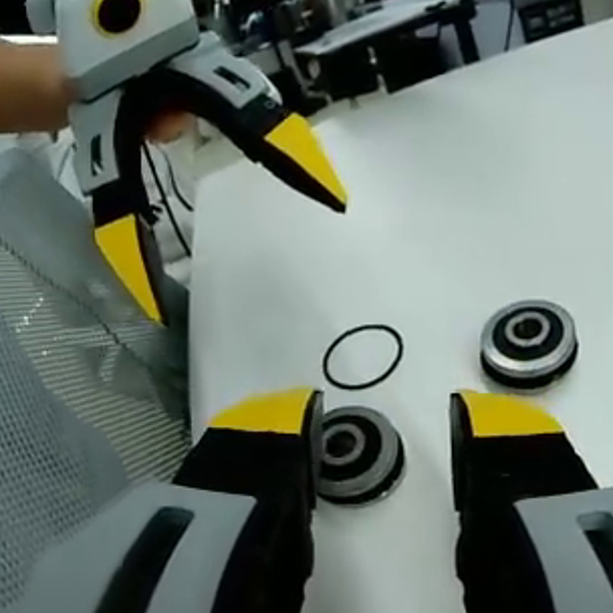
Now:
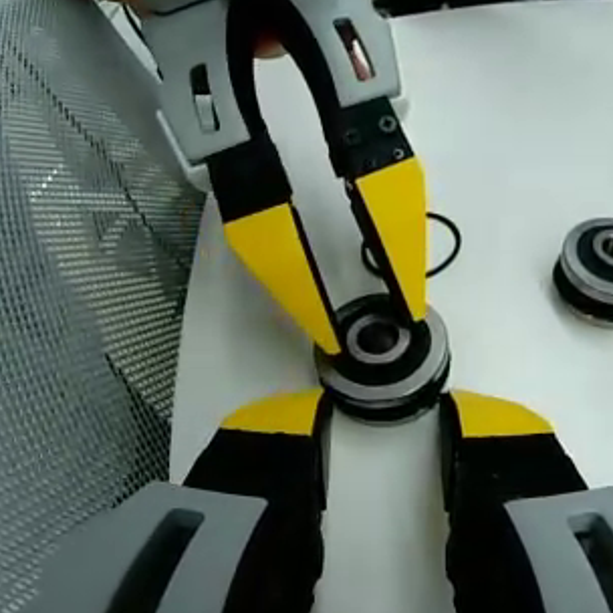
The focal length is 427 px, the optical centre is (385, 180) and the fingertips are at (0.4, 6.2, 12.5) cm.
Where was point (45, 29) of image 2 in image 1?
[8, 203]
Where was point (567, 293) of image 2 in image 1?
[493, 374]
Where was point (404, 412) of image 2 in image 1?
[369, 496]
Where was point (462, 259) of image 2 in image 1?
[404, 360]
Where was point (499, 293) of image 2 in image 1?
[436, 380]
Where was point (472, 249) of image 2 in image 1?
[412, 348]
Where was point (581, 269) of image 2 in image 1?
[499, 356]
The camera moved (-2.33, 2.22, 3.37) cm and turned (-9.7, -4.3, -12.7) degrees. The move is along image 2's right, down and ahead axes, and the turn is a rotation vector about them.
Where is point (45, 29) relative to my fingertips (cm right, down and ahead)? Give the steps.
Match in image 1: (8, 203)
Lens distortion: too large to triangulate
Depth ≈ 17.7 cm
Right of the camera ≈ -19.6 cm
Down from the camera ≈ -8.8 cm
Offset = (right, down, depth) - fingertips = (-19.6, -8.8, 17.7) - (0.4, 6.2, 12.5) = (-20.0, -15.0, 5.2) cm
Would the fingertips close on that exact spot? no
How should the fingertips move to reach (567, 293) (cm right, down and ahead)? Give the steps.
Match in image 1: (493, 374)
Lens distortion: too large to triangulate
Depth ≈ 13.8 cm
Right of the camera ≈ 6.5 cm
Down from the camera ≈ 4.0 cm
Offset = (right, down, depth) - fingertips = (6.5, 4.0, 13.8) - (0.4, 6.2, 12.5) = (6.1, -2.2, 1.3) cm
Would the fingertips close on that exact spot? no
